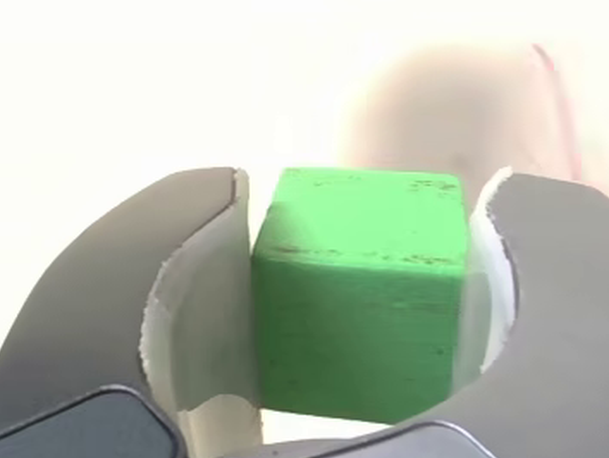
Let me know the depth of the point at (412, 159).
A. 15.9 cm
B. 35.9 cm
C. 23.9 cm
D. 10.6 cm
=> C. 23.9 cm
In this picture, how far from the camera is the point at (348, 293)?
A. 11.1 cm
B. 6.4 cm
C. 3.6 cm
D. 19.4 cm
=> A. 11.1 cm
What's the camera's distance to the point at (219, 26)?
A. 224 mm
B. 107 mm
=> A. 224 mm
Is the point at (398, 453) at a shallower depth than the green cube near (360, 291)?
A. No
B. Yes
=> B. Yes
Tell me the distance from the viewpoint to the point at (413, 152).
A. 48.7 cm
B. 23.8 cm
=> B. 23.8 cm
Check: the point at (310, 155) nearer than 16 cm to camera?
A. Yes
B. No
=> B. No
